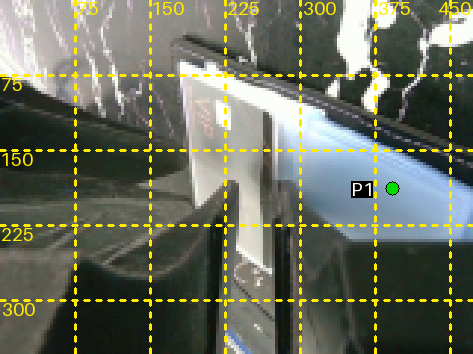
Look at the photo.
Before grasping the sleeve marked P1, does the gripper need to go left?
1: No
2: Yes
1
